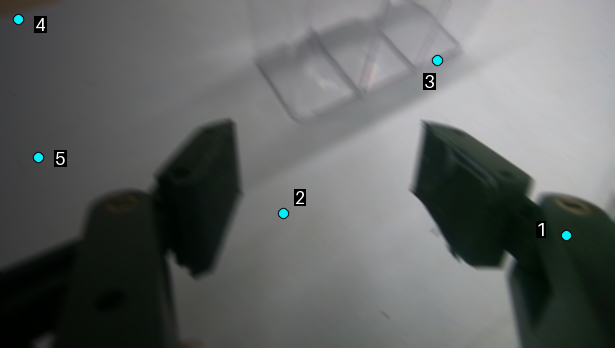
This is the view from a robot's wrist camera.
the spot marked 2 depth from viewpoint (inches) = 6
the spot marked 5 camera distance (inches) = 6
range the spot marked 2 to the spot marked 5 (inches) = 5
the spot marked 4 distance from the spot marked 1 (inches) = 12
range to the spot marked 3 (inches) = 8
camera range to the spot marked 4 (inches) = 8
